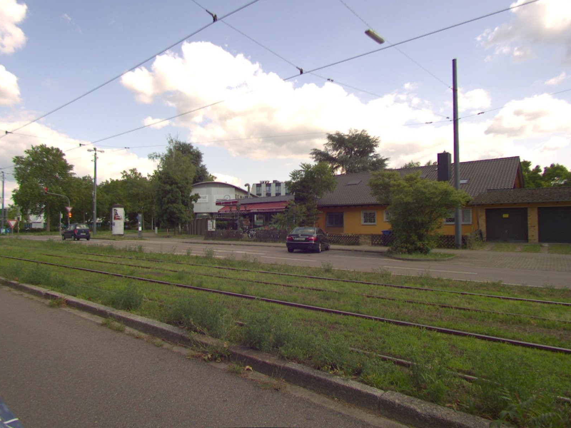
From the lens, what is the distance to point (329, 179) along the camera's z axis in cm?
3406

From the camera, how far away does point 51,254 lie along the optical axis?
18.3 meters

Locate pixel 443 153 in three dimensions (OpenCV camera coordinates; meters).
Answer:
(13.95, -5.23, 32.55)

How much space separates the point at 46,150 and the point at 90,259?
238 ft

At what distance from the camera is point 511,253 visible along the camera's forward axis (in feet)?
63.1

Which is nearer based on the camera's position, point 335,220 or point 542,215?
point 542,215

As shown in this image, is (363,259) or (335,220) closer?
(363,259)

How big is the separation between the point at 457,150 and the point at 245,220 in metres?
23.0

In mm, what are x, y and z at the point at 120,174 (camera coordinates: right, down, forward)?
(-32511, -7573, 68120)

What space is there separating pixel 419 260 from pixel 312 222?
16.6m

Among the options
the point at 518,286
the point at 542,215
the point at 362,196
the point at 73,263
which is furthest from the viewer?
the point at 362,196

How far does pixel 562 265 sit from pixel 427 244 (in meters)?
5.22

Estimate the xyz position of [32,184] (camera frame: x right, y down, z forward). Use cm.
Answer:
(-4958, -562, 6694)

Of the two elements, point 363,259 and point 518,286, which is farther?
point 363,259

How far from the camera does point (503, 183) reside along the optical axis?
28800mm

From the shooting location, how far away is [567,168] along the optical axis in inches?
1626

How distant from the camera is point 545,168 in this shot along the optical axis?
140ft

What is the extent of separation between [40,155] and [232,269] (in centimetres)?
8004

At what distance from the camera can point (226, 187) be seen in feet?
226

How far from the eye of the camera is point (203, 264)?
13.1m

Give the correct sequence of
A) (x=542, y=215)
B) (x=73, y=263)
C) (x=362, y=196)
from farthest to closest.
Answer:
(x=362, y=196) > (x=542, y=215) > (x=73, y=263)

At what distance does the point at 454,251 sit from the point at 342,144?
44.3 metres

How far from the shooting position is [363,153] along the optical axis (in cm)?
6200
